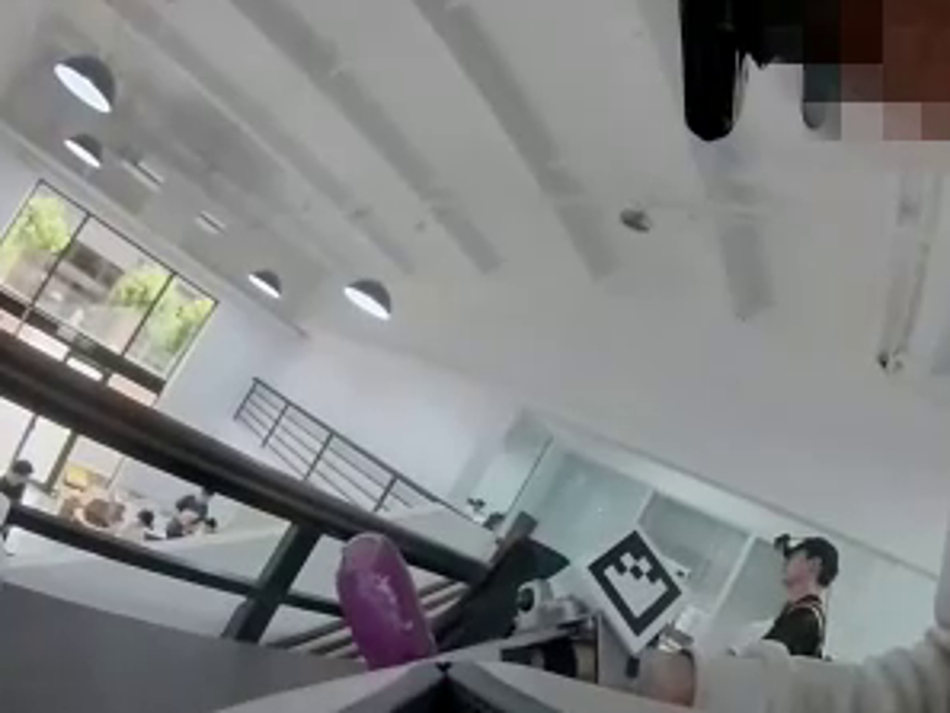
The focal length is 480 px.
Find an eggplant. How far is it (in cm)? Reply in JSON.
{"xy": [379, 599], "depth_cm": 26.4}
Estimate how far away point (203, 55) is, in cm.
382.5
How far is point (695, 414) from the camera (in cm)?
367.9
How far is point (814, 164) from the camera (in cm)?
213.6
